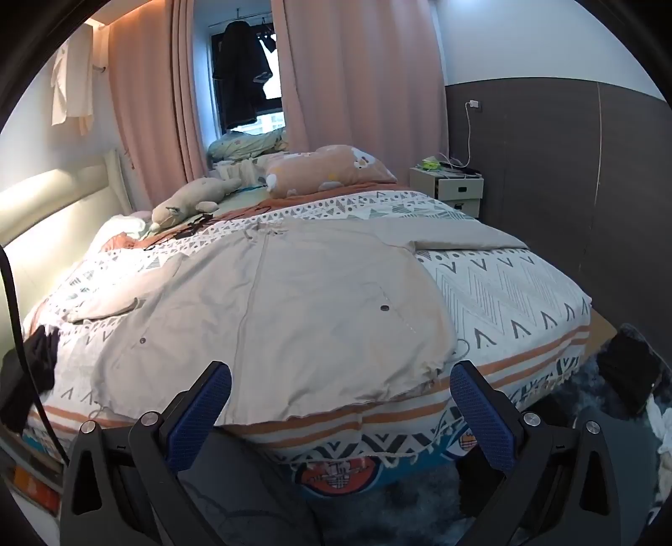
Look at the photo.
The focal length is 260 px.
Query: Tell me how far into the scene the point at (158, 191) sits, measured from the camera.
Options: 60.8 inches | 122.8 inches
Result: 60.8 inches
Query: Now find how far the point at (381, 460) is from the point at (491, 233).
Options: 37.0 inches | 26.0 inches | 52.5 inches
Result: 26.0 inches
Query: I'd like the distance from the camera to the point at (293, 300).
Options: 8.9 inches | 18.9 inches
Result: 18.9 inches
Query: Could you estimate how far the point at (515, 211) is from the camera?
Options: 88.0 inches | 55.0 inches | 140.9 inches | 34.4 inches
Result: 55.0 inches
Query: Depth estimate for the point at (300, 303), please.
Options: 1.8 inches | 18.4 inches | 3.9 inches | 8.5 inches
Result: 18.4 inches
Query: Say which is nearer to the lens: the point at (491, 233) or the point at (381, 460).
Options: the point at (381, 460) | the point at (491, 233)
Result: the point at (381, 460)
Query: Judging from the image, how far is the point at (291, 450) from the point at (293, 300)?
Options: 6.5 inches | 10.5 inches
Result: 10.5 inches
